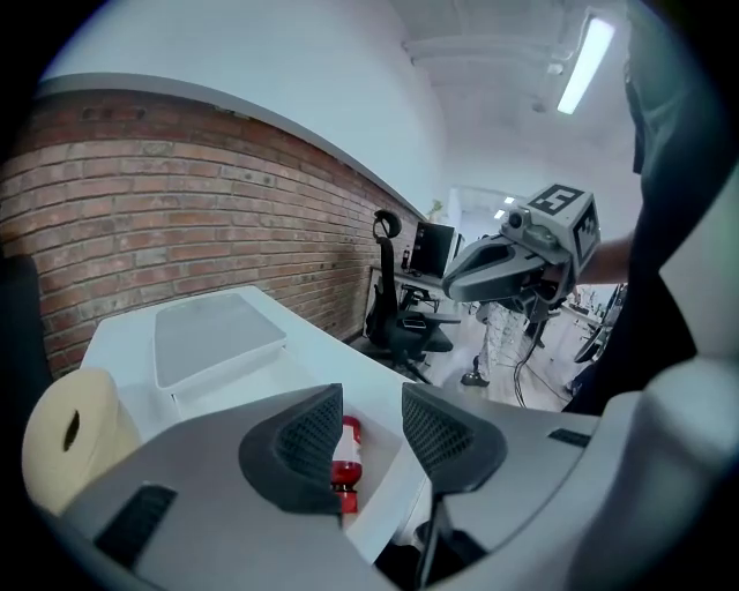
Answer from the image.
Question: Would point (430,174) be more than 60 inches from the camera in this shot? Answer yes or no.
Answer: Yes

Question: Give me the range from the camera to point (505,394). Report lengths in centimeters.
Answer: 131.4 centimeters

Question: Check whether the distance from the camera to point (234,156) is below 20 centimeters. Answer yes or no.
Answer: No

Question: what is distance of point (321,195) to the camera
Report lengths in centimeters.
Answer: 89.1 centimeters

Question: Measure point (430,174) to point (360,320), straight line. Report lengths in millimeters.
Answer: 2028 millimeters

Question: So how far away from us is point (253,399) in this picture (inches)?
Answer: 8.1 inches

